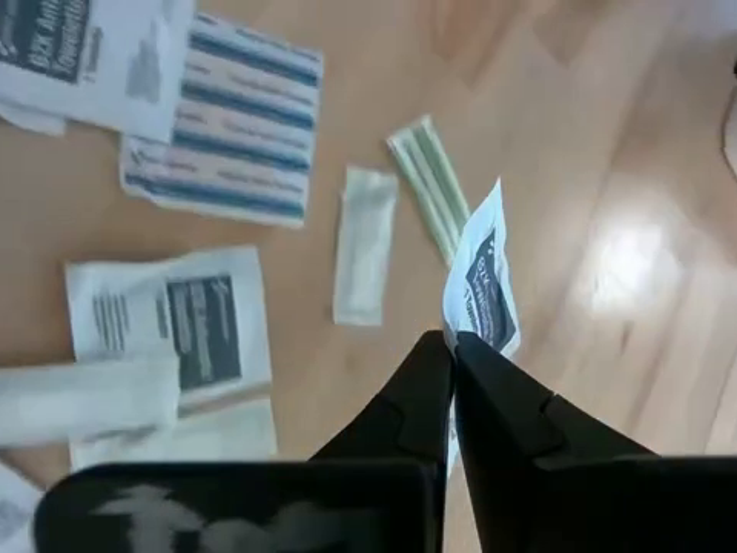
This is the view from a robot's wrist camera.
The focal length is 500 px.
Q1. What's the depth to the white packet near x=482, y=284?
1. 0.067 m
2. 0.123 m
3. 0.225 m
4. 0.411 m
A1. 2

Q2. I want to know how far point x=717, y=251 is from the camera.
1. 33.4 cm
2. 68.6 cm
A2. 1

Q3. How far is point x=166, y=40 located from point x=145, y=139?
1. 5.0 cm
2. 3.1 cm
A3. 2

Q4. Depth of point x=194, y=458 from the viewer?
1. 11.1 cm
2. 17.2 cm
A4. 2

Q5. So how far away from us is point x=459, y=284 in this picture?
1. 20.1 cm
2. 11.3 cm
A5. 2

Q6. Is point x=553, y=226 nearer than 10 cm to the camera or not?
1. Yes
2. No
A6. 2

